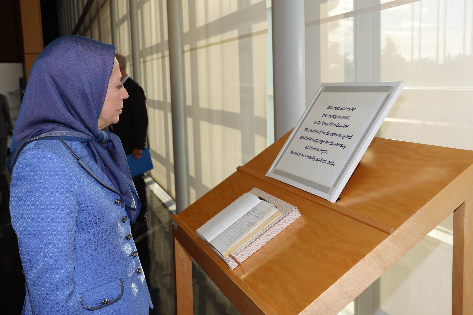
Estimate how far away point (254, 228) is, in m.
1.048
